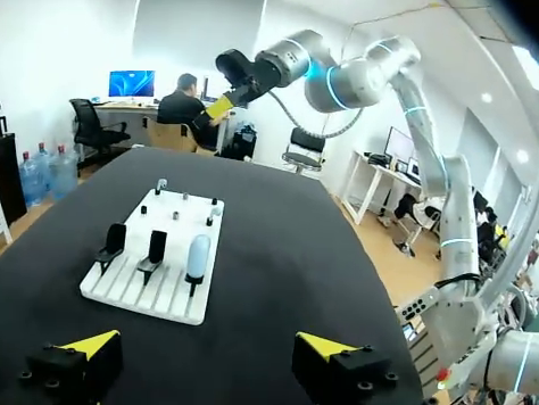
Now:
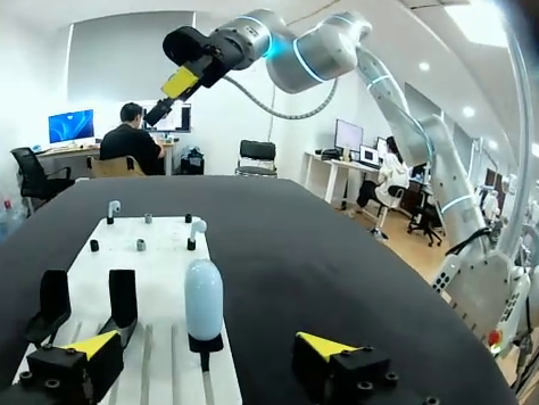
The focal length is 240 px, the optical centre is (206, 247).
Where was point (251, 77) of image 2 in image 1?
hidden
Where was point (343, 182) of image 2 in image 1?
[386, 190]
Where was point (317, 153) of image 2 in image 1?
[366, 155]
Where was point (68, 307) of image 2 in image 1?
[123, 247]
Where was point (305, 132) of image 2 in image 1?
[358, 132]
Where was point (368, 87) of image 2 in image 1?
[405, 113]
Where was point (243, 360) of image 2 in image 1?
[215, 298]
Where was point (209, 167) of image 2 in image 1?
[260, 146]
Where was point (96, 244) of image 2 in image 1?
[145, 209]
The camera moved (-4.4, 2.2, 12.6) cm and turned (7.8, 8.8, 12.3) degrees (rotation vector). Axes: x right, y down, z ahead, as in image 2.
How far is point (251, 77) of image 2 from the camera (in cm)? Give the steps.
Same point in image 1: hidden, so can't triangulate
Estimated depth ≈ 223.3 cm
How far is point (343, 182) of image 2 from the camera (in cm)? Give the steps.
Same point in image 1: (386, 190)
Lens distortion: too large to triangulate
Estimated depth ≈ 270.0 cm
